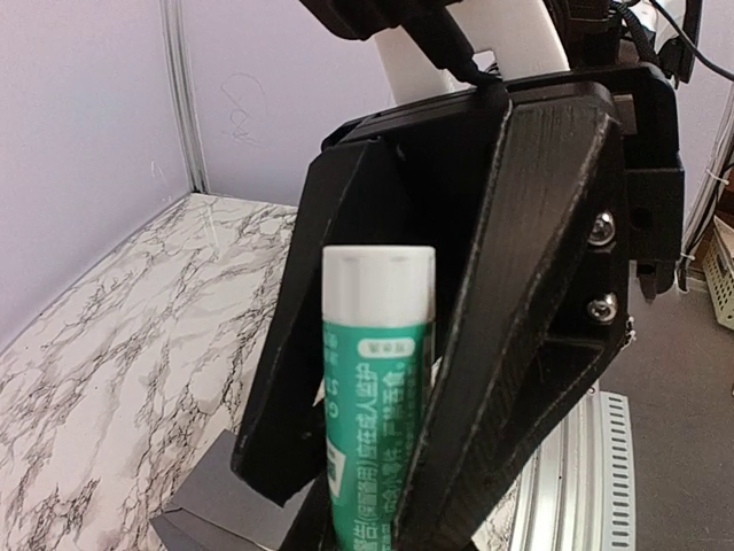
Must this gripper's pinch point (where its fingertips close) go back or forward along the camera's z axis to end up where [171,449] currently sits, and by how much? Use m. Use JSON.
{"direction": "forward", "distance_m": 0.235}

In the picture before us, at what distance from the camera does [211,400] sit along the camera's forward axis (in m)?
0.38

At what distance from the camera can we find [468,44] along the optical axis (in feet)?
0.26

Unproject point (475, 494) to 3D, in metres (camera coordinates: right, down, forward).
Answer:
(0.015, 0.031, 0.050)

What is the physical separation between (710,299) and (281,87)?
87.1 cm

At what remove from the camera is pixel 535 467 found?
322 mm

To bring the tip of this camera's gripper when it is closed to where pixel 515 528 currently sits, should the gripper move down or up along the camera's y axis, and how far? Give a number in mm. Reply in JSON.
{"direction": "down", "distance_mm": 159}

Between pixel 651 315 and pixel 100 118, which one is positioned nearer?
pixel 651 315

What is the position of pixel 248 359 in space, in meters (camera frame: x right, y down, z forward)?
(-0.145, 0.087, 0.424)

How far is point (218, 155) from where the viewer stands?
0.78 m

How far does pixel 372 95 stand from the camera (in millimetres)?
603

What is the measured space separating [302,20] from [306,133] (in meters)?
0.21

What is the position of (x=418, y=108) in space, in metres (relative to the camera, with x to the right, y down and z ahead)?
(0.012, -0.047, 0.097)

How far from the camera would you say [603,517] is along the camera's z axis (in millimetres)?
272

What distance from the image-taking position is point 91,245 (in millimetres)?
583

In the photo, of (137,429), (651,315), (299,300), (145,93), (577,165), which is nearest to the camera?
(577,165)

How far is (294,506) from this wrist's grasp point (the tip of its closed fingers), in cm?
25.2

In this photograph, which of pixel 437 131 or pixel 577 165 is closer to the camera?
pixel 577 165

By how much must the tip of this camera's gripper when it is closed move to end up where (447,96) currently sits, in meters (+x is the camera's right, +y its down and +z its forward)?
(0.019, -0.103, 0.002)

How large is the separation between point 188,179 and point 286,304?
0.86 m

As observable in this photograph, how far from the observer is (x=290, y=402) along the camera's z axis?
0.241 feet

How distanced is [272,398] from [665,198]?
9.5 cm

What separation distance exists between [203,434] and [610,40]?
1.419 feet

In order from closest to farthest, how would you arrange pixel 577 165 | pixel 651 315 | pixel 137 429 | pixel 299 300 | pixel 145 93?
pixel 577 165, pixel 299 300, pixel 137 429, pixel 651 315, pixel 145 93

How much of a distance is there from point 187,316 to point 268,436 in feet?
1.53

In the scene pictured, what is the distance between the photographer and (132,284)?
0.53 meters
